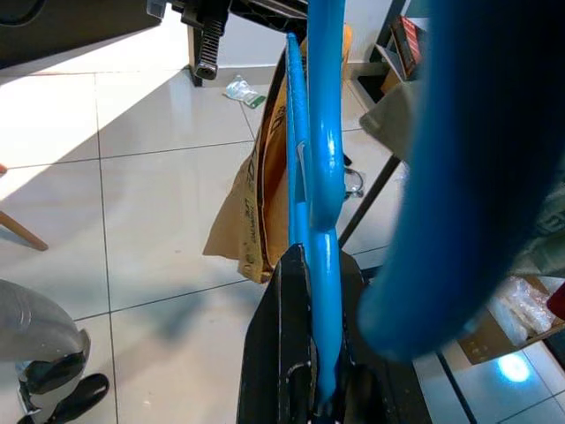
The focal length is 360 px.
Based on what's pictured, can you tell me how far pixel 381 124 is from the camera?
0.40 m

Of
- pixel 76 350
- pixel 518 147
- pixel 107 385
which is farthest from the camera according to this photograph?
pixel 107 385

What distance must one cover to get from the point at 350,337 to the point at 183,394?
2.925 feet

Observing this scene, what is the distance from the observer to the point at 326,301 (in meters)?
0.07

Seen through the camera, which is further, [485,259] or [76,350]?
[76,350]

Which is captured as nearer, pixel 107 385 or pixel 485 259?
pixel 485 259

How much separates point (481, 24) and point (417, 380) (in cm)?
6.0

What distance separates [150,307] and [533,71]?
98.9 centimetres

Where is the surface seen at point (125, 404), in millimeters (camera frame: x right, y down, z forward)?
(-345, 449, 792)

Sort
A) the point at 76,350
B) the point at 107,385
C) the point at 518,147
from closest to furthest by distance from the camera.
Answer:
the point at 518,147, the point at 76,350, the point at 107,385

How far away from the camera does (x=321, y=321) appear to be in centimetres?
6.8

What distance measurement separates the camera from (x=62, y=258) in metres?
0.97

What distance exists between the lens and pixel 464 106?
5.2 cm

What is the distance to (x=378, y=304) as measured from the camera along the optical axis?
67 millimetres

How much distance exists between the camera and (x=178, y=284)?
0.96 m

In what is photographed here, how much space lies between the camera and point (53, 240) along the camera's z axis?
99.3 cm

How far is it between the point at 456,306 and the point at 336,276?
0.87 inches

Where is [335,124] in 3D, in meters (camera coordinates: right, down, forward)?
(0.010, -0.015, 0.066)

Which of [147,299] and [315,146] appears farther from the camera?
[147,299]

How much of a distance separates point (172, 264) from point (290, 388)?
0.99 metres

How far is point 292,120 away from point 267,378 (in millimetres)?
84

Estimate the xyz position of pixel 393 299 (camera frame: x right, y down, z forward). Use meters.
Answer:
(0.020, 0.017, 0.064)

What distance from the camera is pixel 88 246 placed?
99.6 centimetres
